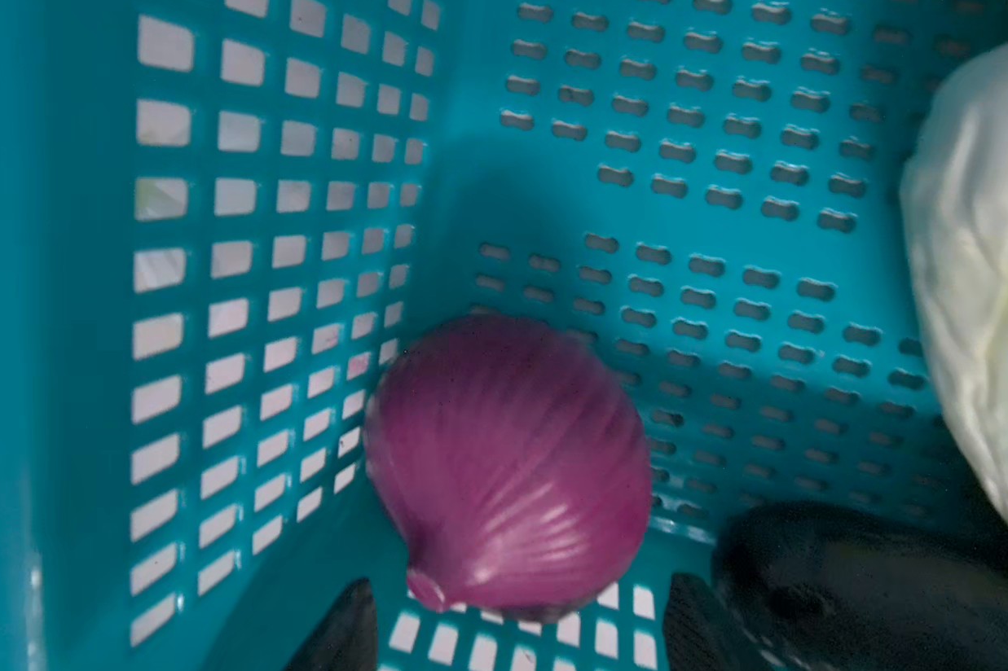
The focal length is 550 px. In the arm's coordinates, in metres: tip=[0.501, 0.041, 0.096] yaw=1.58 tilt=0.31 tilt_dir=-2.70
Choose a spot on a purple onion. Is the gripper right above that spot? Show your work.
Purple onion: at (504, 427)
Where the gripper would land: (528, 524)
Gap right in the picture ≈ -0.006 m
Gap up in the picture ≈ 0.018 m
Picture right, in the arm's axes = (cos(yaw), sin(yaw)) = (cos(1.58), sin(1.58)) = (-0.009, 1.000)
Picture up, in the arm's axes = (-sin(yaw), cos(yaw)) = (-1.000, -0.009)
Move = gap right * picture right + gap up * picture up = -0.006 * (-0.009, 1.000) + 0.018 * (-1.000, -0.009) = (-0.018, -0.006) m
New position = tip + move = (0.501, 0.041) + (-0.018, -0.006) = (0.483, 0.035) m
Distance to move = sqrt((-0.018)^2 + (-0.006)^2) = 0.019 m
Lined up (within 0.02 m)? 0.019 < 0.02, so yes
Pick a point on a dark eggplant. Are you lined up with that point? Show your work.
Dark eggplant: at (939, 624)
Where the gripper would land: (528, 524)
Gap right in the picture ≈ 0.097 m
Gap up in the picture ≈ -0.031 m
Picture right, in the arm's axes = (cos(yaw), sin(yaw)) = (cos(1.58), sin(1.58)) = (-0.009, 1.000)
Picture up, in the arm's axes = (-sin(yaw), cos(yaw)) = (-1.000, -0.009)
Move = gap right * picture right + gap up * picture up = 0.097 * (-0.009, 1.000) + (-0.031) * (-1.000, -0.009) = (0.030, 0.097) m
New position = tip + move = (0.501, 0.041) + (0.030, 0.097) = (0.531, 0.138) m
Distance to move = sqrt(0.030^2 + 0.097^2) = 0.102 m
Lined up (within 0.02 m)? 0.102 >= 0.02, so no
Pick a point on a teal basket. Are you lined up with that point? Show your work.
Teal basket: at (380, 41)
Where the gripper would land: (528, 524)
Gap right in the picture ≈ -0.037 m
Gap up in the picture ≈ 0.095 m
Picture right, in the arm's axes = (cos(yaw), sin(yaw)) = (cos(1.58), sin(1.58)) = (-0.009, 1.000)
Picture up, in the arm's axes = (-sin(yaw), cos(yaw)) = (-1.000, -0.009)
Move = gap right * picture right + gap up * picture up = -0.037 * (-0.009, 1.000) + 0.095 * (-1.000, -0.009) = (-0.095, -0.038) m
New position = tip + move = (0.501, 0.041) + (-0.095, -0.038) = (0.406, 0.003) m
Distance to move = sqrt((-0.095)^2 + (-0.038)^2) = 0.102 m
Lined up (within 0.02 m)? 0.102 >= 0.02, so no
